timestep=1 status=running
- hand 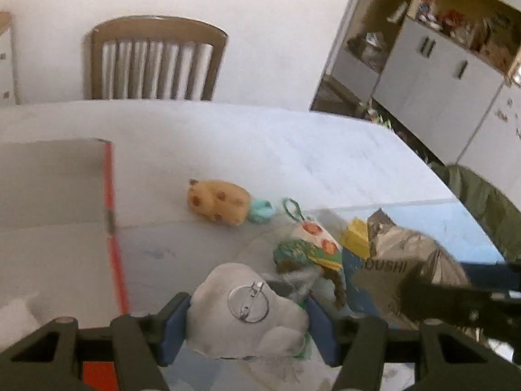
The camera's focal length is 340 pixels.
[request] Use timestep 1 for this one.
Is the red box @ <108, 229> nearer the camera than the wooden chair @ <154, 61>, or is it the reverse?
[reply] The red box
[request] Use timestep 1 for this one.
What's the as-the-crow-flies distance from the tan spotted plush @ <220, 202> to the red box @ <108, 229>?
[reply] 16.1 centimetres
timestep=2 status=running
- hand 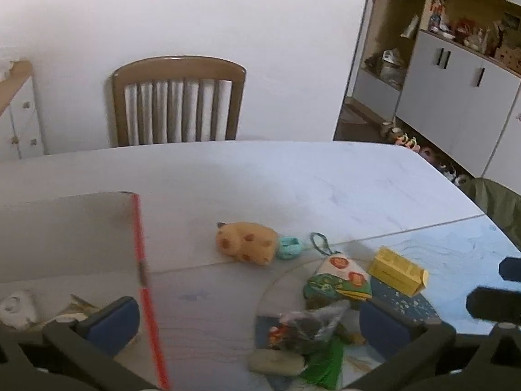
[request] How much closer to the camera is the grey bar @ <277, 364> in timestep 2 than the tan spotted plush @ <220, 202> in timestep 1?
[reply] 7.8 centimetres
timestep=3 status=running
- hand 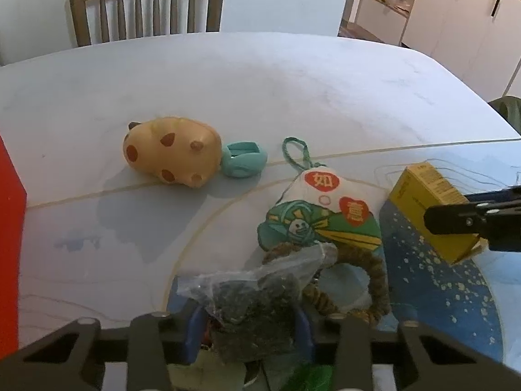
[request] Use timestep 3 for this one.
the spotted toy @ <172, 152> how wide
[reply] 4.8 centimetres
